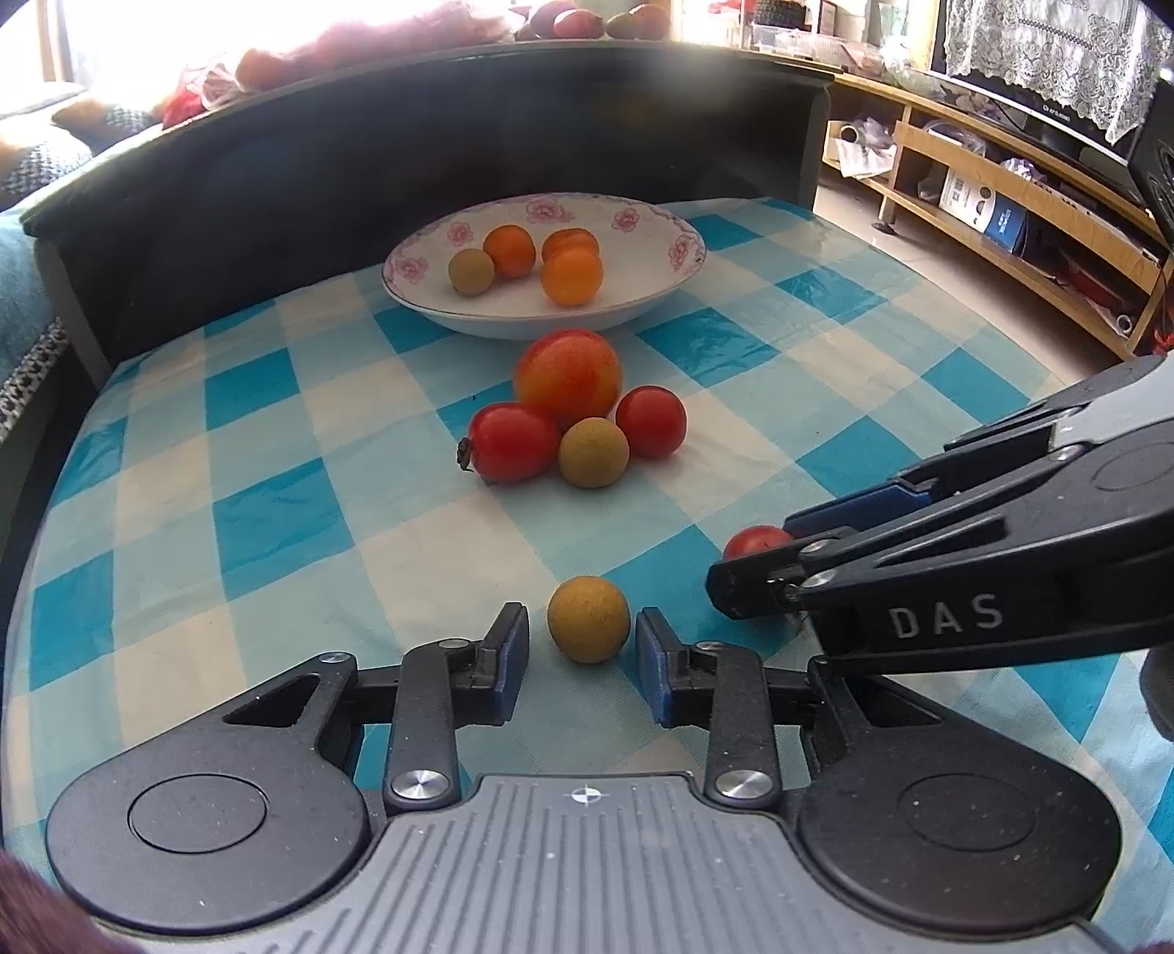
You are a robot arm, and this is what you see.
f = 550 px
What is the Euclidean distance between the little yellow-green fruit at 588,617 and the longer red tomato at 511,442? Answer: Estimated: 79 millimetres.
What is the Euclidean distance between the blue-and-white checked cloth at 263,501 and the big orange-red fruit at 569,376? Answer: Estimated: 140 millimetres.
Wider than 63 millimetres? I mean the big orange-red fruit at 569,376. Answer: Nope
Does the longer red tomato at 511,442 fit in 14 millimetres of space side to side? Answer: Nope
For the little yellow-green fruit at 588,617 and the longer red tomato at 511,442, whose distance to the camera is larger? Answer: The longer red tomato is deeper.
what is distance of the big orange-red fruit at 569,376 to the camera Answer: The big orange-red fruit at 569,376 sits about 209 millimetres away.
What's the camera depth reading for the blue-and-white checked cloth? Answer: It's roughly 204 millimetres from the lens.
